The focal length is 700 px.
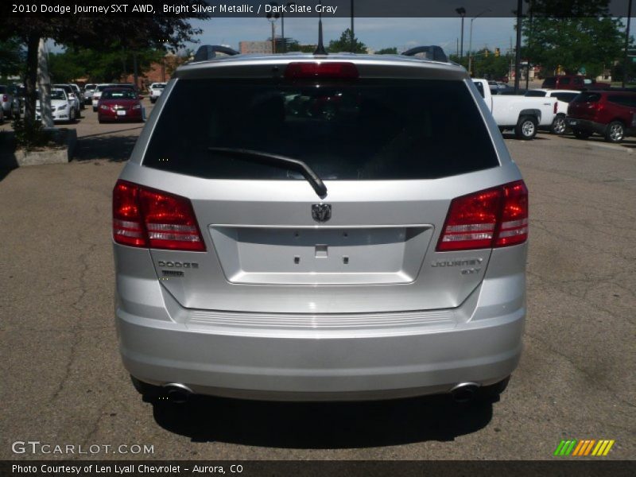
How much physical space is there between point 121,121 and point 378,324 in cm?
2901

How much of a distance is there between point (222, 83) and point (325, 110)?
19.6 inches

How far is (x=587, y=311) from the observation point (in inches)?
225

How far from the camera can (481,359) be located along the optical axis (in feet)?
10.3

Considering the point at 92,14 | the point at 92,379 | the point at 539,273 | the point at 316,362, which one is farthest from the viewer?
the point at 92,14

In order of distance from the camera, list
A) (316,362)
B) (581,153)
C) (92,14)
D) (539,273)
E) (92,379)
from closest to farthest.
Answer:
(316,362), (92,379), (539,273), (92,14), (581,153)

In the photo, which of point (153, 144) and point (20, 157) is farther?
point (20, 157)

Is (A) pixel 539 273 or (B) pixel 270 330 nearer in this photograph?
(B) pixel 270 330

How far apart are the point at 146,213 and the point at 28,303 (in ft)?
10.9

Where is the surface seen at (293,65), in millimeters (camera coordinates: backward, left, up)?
(-3188, 110, 787)

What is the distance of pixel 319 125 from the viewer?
3.24 meters

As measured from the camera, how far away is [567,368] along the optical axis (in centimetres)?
458

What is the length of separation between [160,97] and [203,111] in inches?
12.9

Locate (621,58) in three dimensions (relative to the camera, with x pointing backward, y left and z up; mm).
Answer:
(-55781, -24154, 14341)

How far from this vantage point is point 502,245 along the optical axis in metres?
3.17

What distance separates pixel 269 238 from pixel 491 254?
100cm

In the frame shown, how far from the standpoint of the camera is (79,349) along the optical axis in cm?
489

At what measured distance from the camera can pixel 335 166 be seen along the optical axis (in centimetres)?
307

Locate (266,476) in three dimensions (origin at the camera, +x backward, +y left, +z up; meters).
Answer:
(-3.35, 0.25, -1.14)

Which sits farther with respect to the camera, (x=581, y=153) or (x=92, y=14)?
(x=581, y=153)

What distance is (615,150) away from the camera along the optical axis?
66.6ft

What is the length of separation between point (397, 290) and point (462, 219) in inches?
16.7

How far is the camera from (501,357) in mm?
3186
